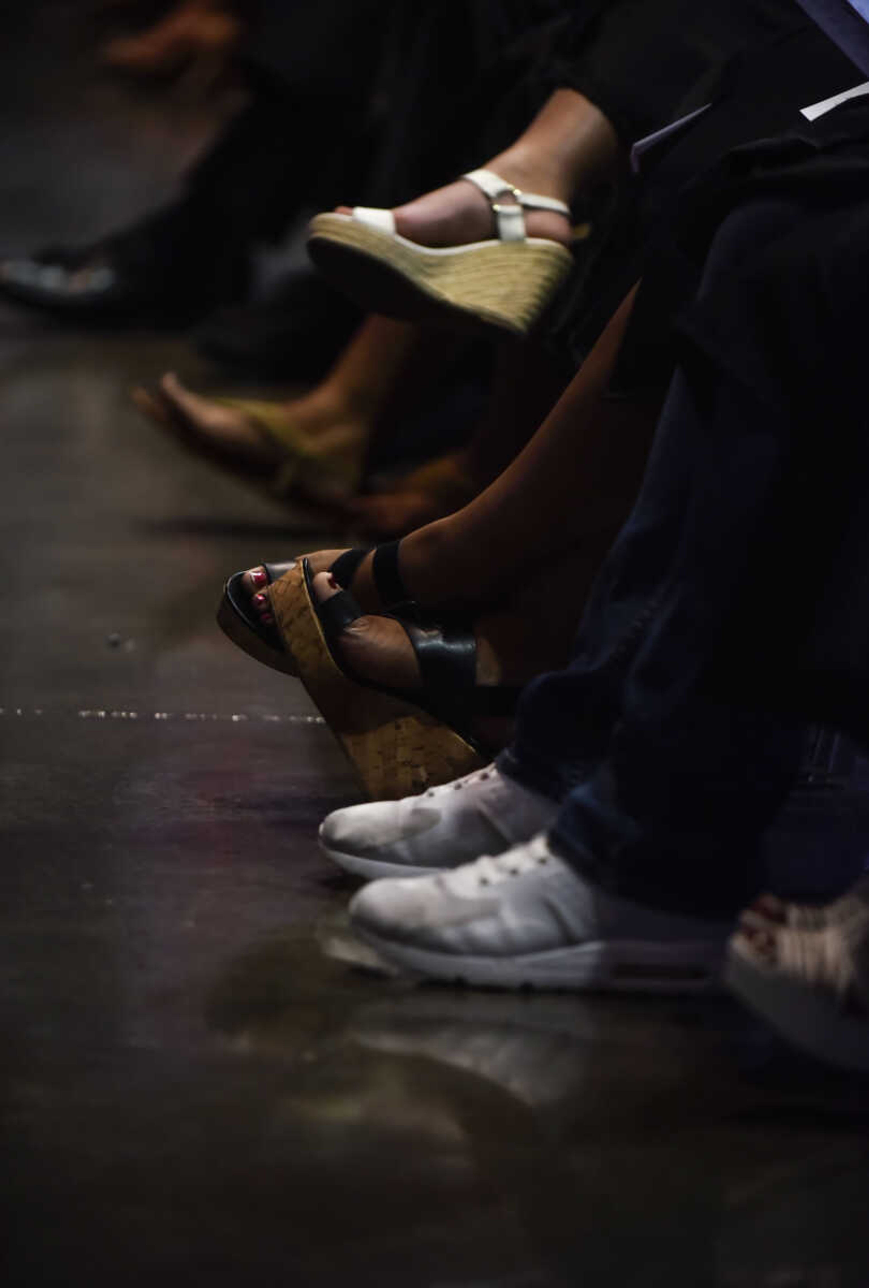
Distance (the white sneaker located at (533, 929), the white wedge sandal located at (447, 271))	0.87m
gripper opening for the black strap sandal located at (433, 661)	0.08m
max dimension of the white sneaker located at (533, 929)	0.26m
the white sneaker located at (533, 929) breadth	0.10m
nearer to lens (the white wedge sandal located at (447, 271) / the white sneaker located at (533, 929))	the white sneaker
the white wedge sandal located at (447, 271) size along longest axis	0.24m
